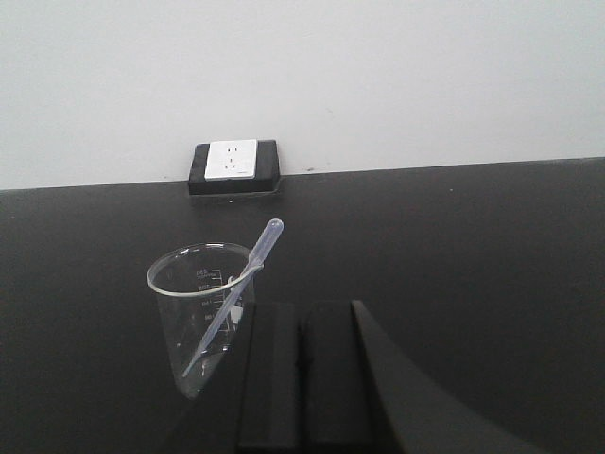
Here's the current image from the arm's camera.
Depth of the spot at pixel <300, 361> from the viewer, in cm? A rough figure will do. It's roughly 9 cm from the lens.
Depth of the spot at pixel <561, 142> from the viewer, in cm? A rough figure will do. It's roughly 78 cm from the lens.
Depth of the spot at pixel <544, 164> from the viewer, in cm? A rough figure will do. It's roughly 77 cm from the lens.
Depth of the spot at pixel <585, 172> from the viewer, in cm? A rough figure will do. It's roughly 72 cm from the lens.
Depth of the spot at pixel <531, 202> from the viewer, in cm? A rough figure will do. It's roughly 63 cm from the lens.
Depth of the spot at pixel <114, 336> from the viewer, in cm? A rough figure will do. It's roughly 42 cm from the lens.
